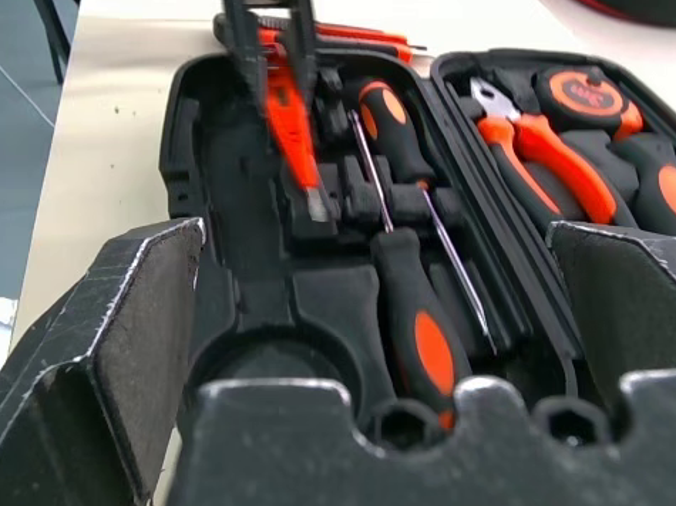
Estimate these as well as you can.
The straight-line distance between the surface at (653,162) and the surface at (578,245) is 0.235 m.
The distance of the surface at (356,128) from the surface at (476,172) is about 0.066 m.
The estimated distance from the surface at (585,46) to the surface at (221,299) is 0.403 m.
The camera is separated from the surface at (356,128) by 0.290 m.
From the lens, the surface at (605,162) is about 0.287 m away.
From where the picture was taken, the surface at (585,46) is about 0.460 m away.
